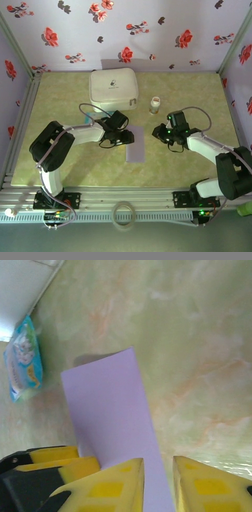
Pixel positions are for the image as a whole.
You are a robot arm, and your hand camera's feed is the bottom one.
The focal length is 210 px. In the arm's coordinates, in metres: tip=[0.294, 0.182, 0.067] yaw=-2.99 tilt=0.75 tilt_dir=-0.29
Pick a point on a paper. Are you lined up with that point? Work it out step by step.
Paper: pixel (110, 412)
Where the gripper would land if lowered vertically: (210, 432)
Error right in the image ≈ -0.096 m
Error up in the image ≈ 0.001 m
Image right, in the arm's axes = (cos(yaw), sin(yaw)) = (cos(-2.99), sin(-2.99)) = (-0.989, -0.151)
Image up, in the arm's axes = (-sin(yaw), cos(yaw)) = (0.151, -0.989)
Move = error right × image right + error up × image up = -0.096 × (-0.989, -0.151) + 0.001 × (0.151, -0.989) = (0.095, 0.014) m
Goal = tip + move = (0.294, 0.182) + (0.095, 0.014) = (0.389, 0.196) m
Length of the move = √(0.095² + 0.014²) = 0.096 m
Lined up (within 0.02 m)? 0.096 ≥ 0.02, so no
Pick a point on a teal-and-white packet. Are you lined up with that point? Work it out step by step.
Teal-and-white packet: pixel (22, 362)
Where the gripper would land if lowered vertically: (210, 432)
Error right in the image ≈ -0.243 m
Error up in the image ≈ 0.048 m
Image right, in the arm's axes = (cos(yaw), sin(yaw)) = (cos(-2.99), sin(-2.99)) = (-0.989, -0.151)
Image up, in the arm's axes = (-sin(yaw), cos(yaw)) = (0.151, -0.989)
Move = error right × image right + error up × image up = -0.243 × (-0.989, -0.151) + 0.048 × (0.151, -0.989) = (0.248, -0.011) m
Goal = tip + move = (0.294, 0.182) + (0.248, -0.011) = (0.542, 0.171) m
Length of the move = √(0.248² + (-0.011)²) = 0.248 m
Lined up (within 0.02 m)? 0.248 ≥ 0.02, so no
